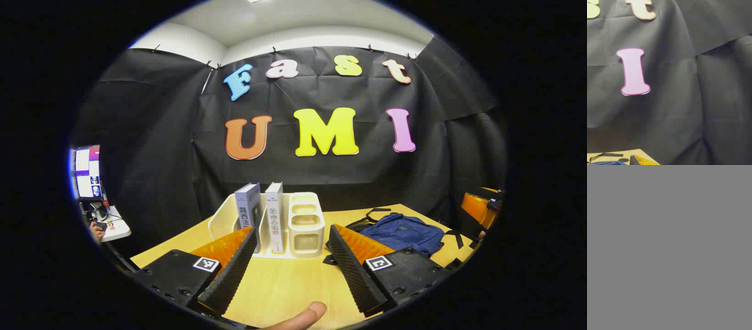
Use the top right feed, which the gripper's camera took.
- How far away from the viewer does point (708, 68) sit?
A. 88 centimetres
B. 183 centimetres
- A
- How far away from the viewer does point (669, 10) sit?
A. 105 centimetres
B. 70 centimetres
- A
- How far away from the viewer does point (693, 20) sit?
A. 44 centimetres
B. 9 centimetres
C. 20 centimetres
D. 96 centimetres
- D
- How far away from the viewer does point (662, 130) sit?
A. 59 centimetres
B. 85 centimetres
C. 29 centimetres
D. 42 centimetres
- B
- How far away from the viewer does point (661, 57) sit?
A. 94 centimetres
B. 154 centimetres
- A
